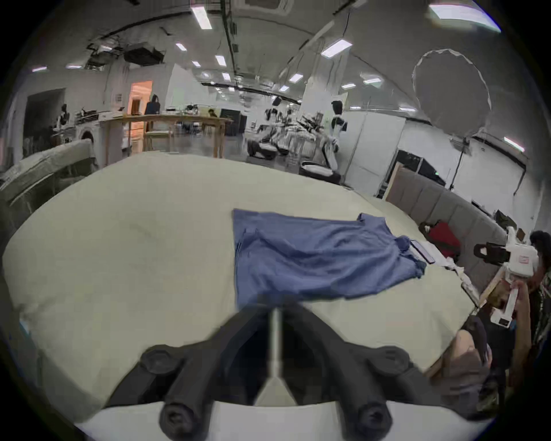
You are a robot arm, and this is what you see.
Of the pair pixel (219,203) and pixel (399,136), the one farther out is pixel (399,136).
Of the pair pixel (285,135) and pixel (153,210), the one farther out is pixel (285,135).
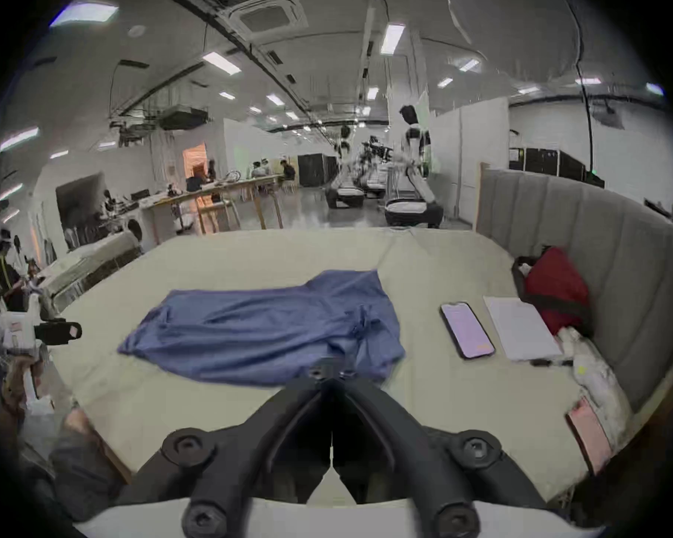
Of the pair pixel (231,153) and pixel (320,213), the one farther out is pixel (231,153).
Of the pair pixel (426,100) and pixel (493,321), the one farther out is pixel (426,100).
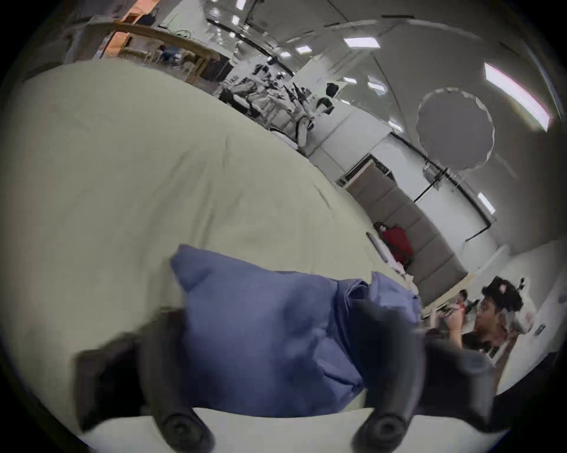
Of the pair pixel (156,245) and pixel (373,126), the one farther out is pixel (373,126).
Of the pair pixel (353,131) and pixel (204,187), the one farther out is pixel (353,131).
